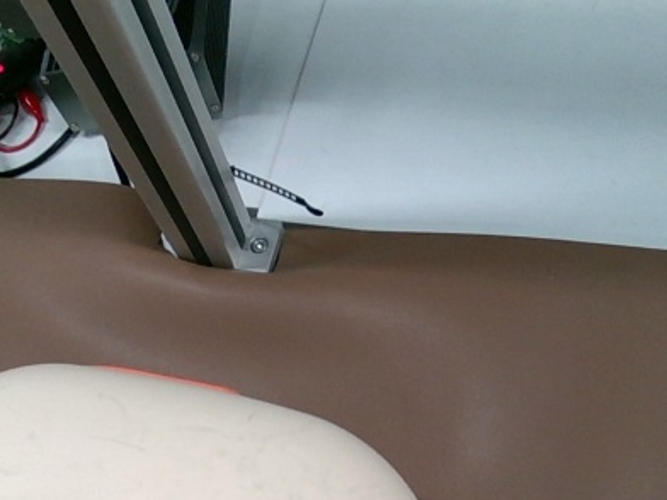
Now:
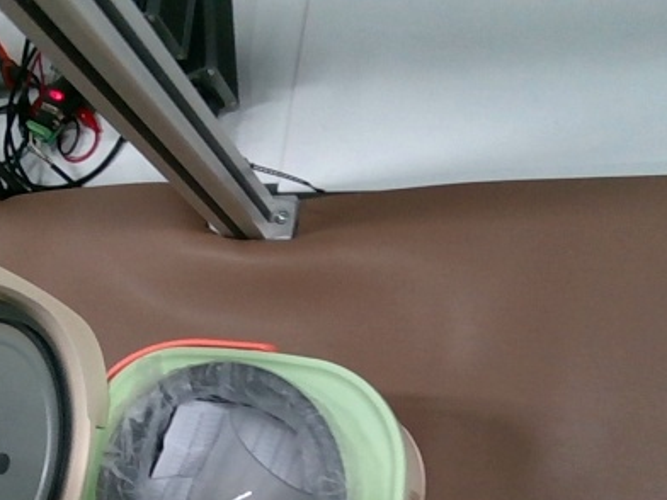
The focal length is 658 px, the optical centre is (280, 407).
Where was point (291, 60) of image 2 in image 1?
[294, 72]
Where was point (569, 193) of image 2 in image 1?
[630, 263]
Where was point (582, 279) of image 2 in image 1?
[646, 372]
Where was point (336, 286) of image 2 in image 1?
[321, 340]
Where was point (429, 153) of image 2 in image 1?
[454, 197]
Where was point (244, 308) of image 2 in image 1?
[194, 354]
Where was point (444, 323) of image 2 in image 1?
[462, 407]
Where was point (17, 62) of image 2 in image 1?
out of view
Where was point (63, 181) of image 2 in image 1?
out of view
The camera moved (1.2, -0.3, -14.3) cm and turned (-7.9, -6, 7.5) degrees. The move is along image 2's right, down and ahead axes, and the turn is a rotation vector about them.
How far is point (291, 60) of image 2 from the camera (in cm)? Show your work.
In image 1: (294, 72)
Lens distortion: small
With the camera's turn undone = (294, 72) rotated by (7.9, 6, -7.5) degrees = (313, -57)
Disparity in y = -57 - 60 = -117 px
Pixels from centre = -57 - 407 = -464 px
Depth = (focal length * move down - pixels from centre * move ahead) / disparity = (658 * (-0.3) - (-464) * (-14.3)) / (-117) = (-197.4 - 6635.2) / (-117) = -6832.6 / (-117) = 58.4 cm
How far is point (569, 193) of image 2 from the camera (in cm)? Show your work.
In image 1: (630, 263)
Lens distortion: small
With the camera's turn undone = (630, 263) rotated by (7.9, 6, -7.5) degrees = (713, 96)
Disparity in x = 713 - 569 = 144 px
Pixels from centre = 713 - 280 = 433 px
Depth = (focal length * move right - pixels from centre * move ahead) / disparity = (658 * 1.2 - 433 * (-14.3)) / 144 = (789.6 - (-6191.9)) / 144 = 6981.5 / 144 = 48.5 cm
